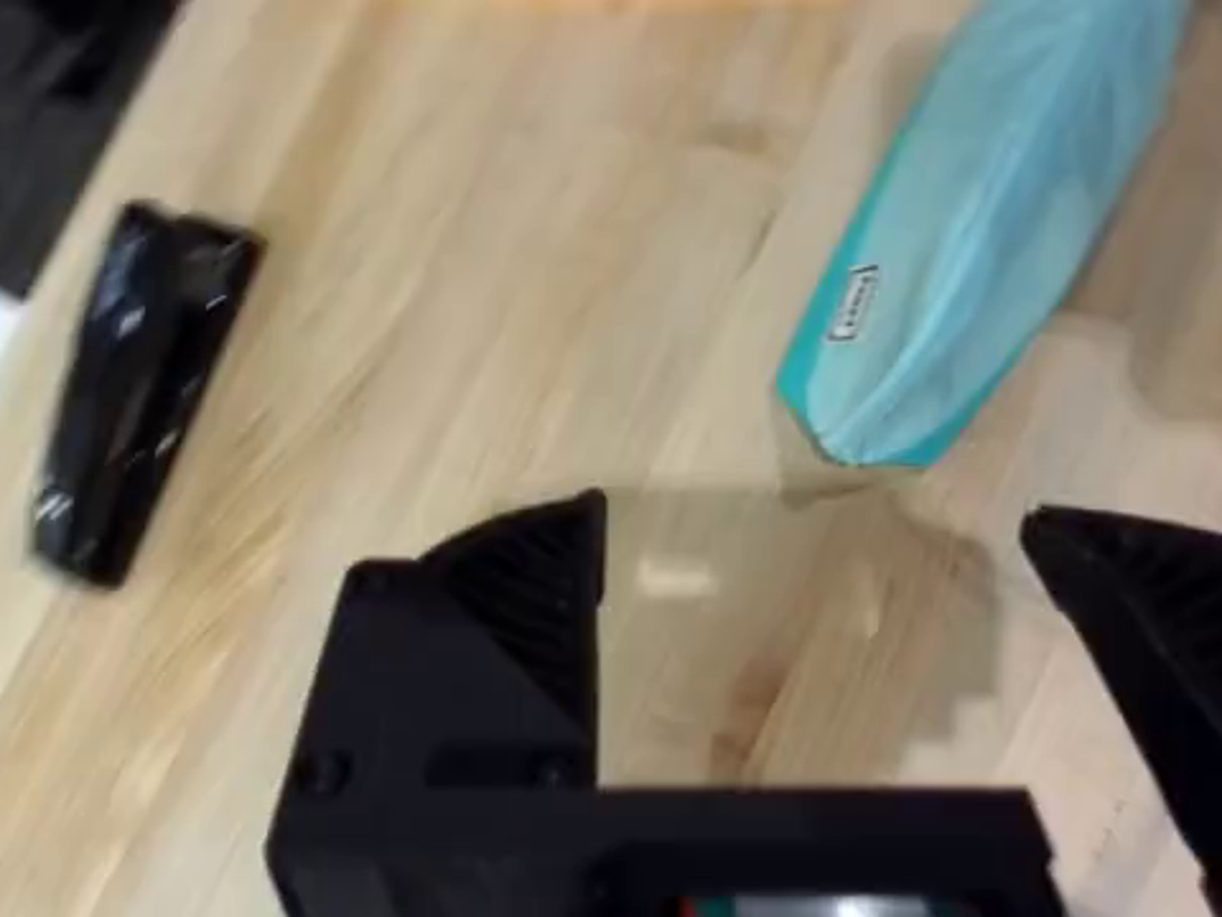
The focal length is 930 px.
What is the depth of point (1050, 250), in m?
0.346
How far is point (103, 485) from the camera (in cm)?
41.1
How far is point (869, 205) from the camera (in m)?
0.386
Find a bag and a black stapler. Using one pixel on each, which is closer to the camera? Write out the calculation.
Bag: pixel (986, 217), depth ≈ 32.0 cm
Black stapler: pixel (143, 383), depth ≈ 41.4 cm
Depths: 32.0 < 41.4
Closer to the camera: bag
